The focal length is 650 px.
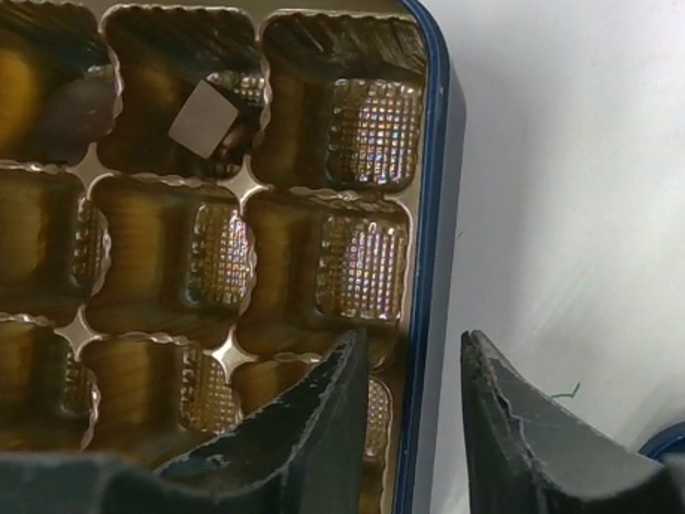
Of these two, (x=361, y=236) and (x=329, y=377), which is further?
(x=361, y=236)

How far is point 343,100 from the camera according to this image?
18.9 centimetres

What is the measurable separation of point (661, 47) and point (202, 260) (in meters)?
0.150

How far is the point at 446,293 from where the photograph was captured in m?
0.195

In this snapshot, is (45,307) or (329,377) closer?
(329,377)

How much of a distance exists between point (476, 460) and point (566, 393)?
3.93 inches

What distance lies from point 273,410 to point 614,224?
0.133 meters

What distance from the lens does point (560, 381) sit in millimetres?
192

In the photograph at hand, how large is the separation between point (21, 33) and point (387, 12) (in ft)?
0.335

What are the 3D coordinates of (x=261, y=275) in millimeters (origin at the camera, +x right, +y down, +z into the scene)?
(-20, 5, 173)

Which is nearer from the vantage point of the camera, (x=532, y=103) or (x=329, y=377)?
(x=329, y=377)

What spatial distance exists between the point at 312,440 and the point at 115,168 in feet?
0.378

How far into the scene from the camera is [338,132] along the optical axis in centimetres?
18.9

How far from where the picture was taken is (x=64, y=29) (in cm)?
18.0

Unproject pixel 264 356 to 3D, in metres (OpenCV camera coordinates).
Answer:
(-0.019, 0.025, 0.168)

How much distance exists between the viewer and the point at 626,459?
7.2cm

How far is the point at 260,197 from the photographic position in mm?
167

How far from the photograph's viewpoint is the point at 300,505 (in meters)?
0.065

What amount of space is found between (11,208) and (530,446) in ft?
0.552

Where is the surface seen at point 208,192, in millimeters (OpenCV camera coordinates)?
(-36, -18, 183)

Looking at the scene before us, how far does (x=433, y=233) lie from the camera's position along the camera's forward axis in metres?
0.143
